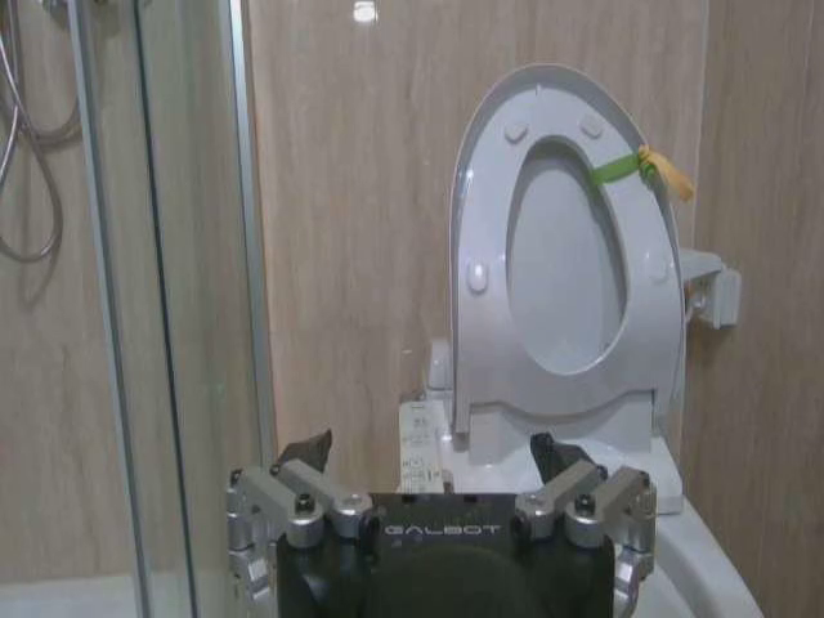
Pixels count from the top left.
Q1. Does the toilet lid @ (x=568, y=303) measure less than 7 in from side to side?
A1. no

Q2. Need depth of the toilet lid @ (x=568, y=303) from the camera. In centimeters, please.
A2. 72.8

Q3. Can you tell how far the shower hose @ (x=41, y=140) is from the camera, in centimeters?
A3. 88.5

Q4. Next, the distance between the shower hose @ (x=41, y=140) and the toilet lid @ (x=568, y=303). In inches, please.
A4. 43.6

